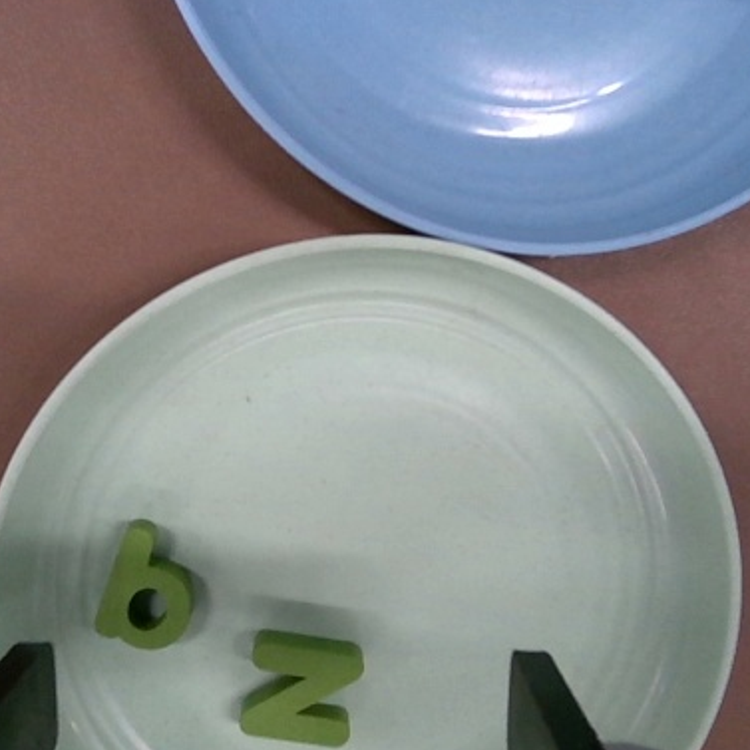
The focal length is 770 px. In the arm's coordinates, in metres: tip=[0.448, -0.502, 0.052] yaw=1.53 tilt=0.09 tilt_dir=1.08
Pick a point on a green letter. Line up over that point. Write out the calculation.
Green letter: pixel (315, 665)
Going straight down, the gripper lands at: (280, 590)
Error right in the picture ≈ 0.009 m
Error up in the picture ≈ -0.020 m
Picture right, in the arm's axes = (cos(yaw), sin(yaw)) = (cos(1.53), sin(1.53)) = (0.041, 0.999)
Picture up, in the arm's axes = (-sin(yaw), cos(yaw)) = (-0.999, 0.041)
Move = error right * picture right + error up * picture up = 0.009 * (0.041, 0.999) + (-0.020) * (-0.999, 0.041) = (0.020, 0.008) m
Goal = tip + move = (0.448, -0.502) + (0.020, 0.008) = (0.468, -0.494) m
Length of the move = sqrt(0.020^2 + 0.008^2) = 0.022 m
Lined up already (within 0.02 m)? 0.022 >= 0.02, so no
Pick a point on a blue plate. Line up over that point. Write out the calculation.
Blue plate: pixel (492, 98)
Going straight down, the gripper lands at: (280, 590)
Error right in the picture ≈ 0.060 m
Error up in the picture ≈ 0.133 m
Picture right, in the arm's axes = (cos(yaw), sin(yaw)) = (cos(1.53), sin(1.53)) = (0.041, 0.999)
Picture up, in the arm's axes = (-sin(yaw), cos(yaw)) = (-0.999, 0.041)
Move = error right * picture right + error up * picture up = 0.060 * (0.041, 0.999) + 0.133 * (-0.999, 0.041) = (-0.130, 0.065) m
Goal = tip + move = (0.448, -0.502) + (-0.130, 0.065) = (0.318, -0.437) m
Length of the move = sqrt((-0.130)^2 + 0.065^2) = 0.145 m
Lined up already (within 0.02 m)? 0.145 >= 0.02, so no
